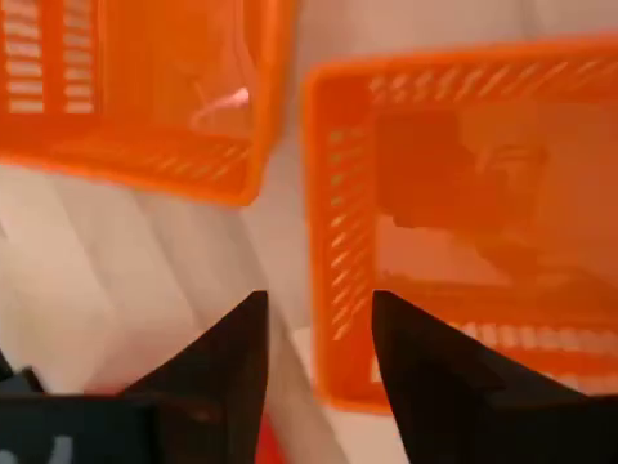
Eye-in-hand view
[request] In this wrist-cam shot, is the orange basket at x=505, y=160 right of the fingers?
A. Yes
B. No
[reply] A
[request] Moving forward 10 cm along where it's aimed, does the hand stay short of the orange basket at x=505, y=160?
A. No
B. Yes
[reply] A
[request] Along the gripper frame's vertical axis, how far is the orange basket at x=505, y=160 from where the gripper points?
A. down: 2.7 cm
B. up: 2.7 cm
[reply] B
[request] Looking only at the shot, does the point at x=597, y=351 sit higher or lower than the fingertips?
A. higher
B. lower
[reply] B
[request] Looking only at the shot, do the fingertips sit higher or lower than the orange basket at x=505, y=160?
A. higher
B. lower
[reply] B
